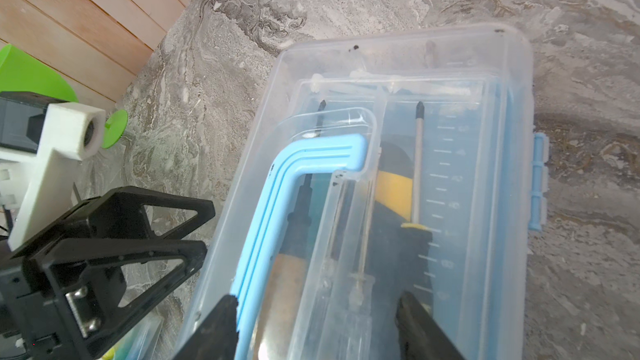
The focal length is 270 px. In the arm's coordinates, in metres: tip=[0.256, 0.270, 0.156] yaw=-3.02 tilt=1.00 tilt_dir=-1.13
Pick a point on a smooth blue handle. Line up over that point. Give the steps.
Smooth blue handle: at (319, 154)
Where the gripper would land: (394, 301)
Offset right in the image ≈ -0.007 m
Offset up in the image ≈ 0.066 m
Image right, in the arm's axes = (cos(yaw), sin(yaw)) = (cos(-3.02), sin(-3.02)) = (-0.993, -0.121)
Image up, in the arm's axes = (-sin(yaw), cos(yaw)) = (0.121, -0.993)
Move = offset right * image right + offset up * image up = -0.007 * (-0.993, -0.121) + 0.066 * (0.121, -0.993) = (0.015, -0.065) m
Goal = tip + move = (0.256, 0.270) + (0.015, -0.065) = (0.271, 0.205) m
Length of the move = sqrt(0.015^2 + (-0.065)^2) = 0.067 m
Lined up already (within 0.02 m)? 0.067 >= 0.02, so no
